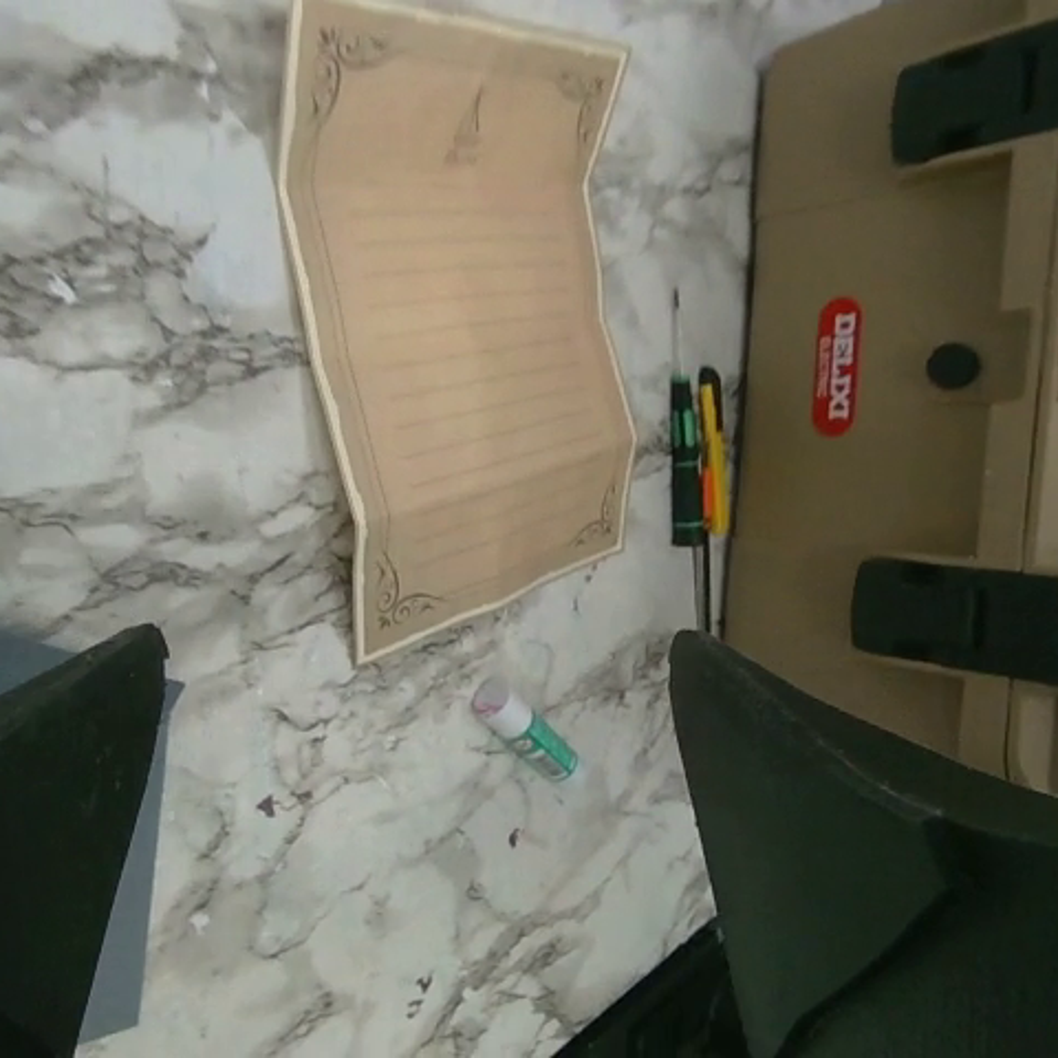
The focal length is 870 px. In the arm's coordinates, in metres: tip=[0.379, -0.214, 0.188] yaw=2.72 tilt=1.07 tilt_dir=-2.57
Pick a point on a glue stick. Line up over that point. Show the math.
Glue stick: pixel (532, 739)
Spot straight below the gripper: (52, 582)
Gap right in the picture ≈ 0.212 m
Gap up in the picture ≈ -0.088 m
Picture right, in the arm's axes = (cos(yaw), sin(yaw)) = (cos(2.72), sin(2.72)) = (-0.912, 0.409)
Picture up, in the arm's axes = (-sin(yaw), cos(yaw)) = (-0.409, -0.912)
Move = gap right × picture right + gap up × picture up = 0.212 × (-0.912, 0.409) + (-0.088) × (-0.409, -0.912) = (-0.157, 0.167) m
Target = tip + move = (0.379, -0.214) + (-0.157, 0.167) = (0.222, -0.047) m
Distance to move = √((-0.157)² + 0.167²) = 0.229 m
Lined up before moving (within 0.02 m)? 0.229 ≥ 0.02, so no
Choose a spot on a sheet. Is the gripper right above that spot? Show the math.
Sheet: pixel (439, 133)
Spot straight below the gripper: (52, 582)
Gap right in the picture ≈ 0.150 m
Gap up in the picture ≈ 0.176 m
Picture right, in the arm's axes = (cos(yaw), sin(yaw)) = (cos(2.72), sin(2.72)) = (-0.912, 0.409)
Picture up, in the arm's axes = (-sin(yaw), cos(yaw)) = (-0.409, -0.912)
Move = gap right × picture right + gap up × picture up = 0.150 × (-0.912, 0.409) + 0.176 × (-0.409, -0.912) = (-0.209, -0.099) m
Target = tip + move = (0.379, -0.214) + (-0.209, -0.099) = (0.170, -0.313) m
Distance to move = √((-0.209)² + (-0.099)²) = 0.231 m
Lined up (within 0.02 m)? 0.231 ≥ 0.02, so no
